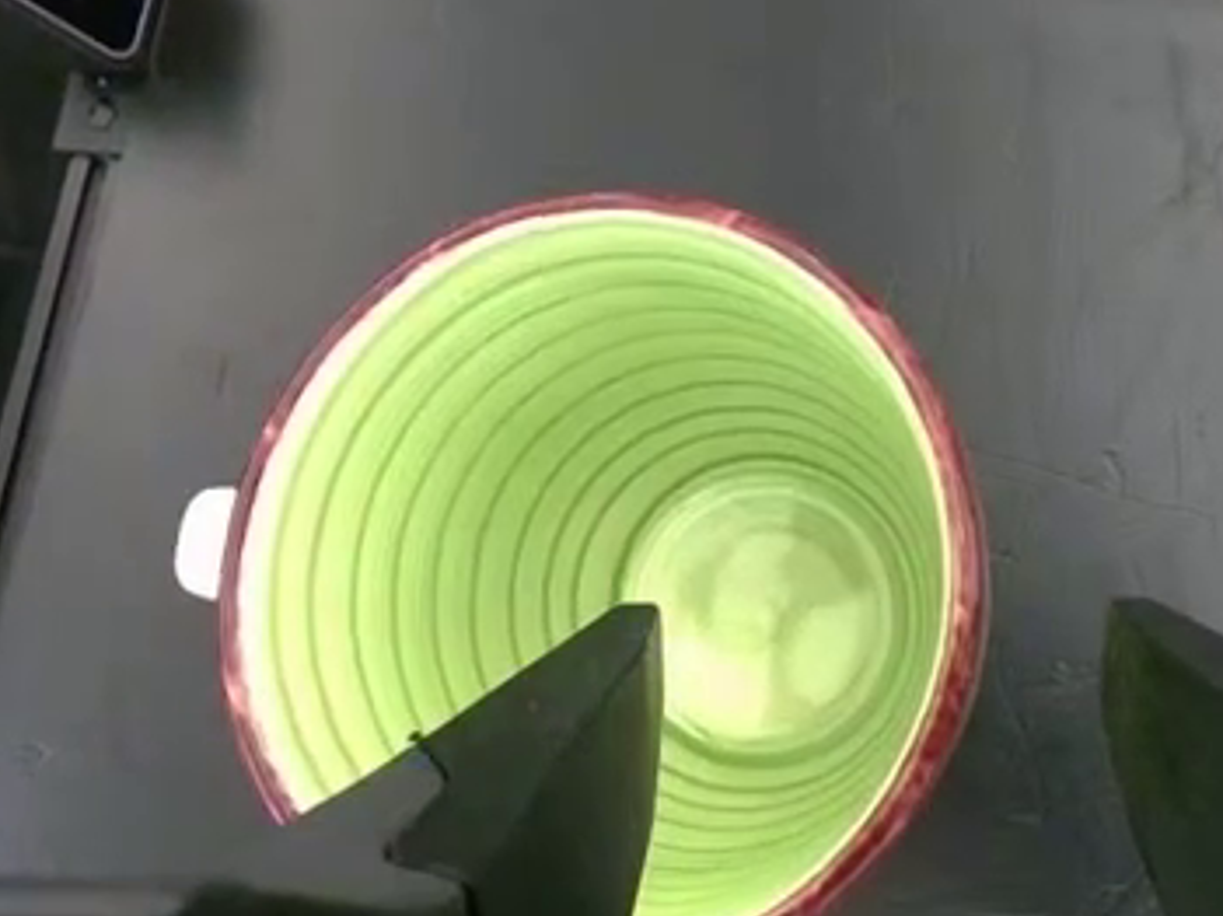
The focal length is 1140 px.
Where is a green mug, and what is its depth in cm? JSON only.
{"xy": [613, 414], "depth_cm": 16.4}
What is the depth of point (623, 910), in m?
0.090
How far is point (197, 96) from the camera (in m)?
0.306
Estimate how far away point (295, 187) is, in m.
0.294
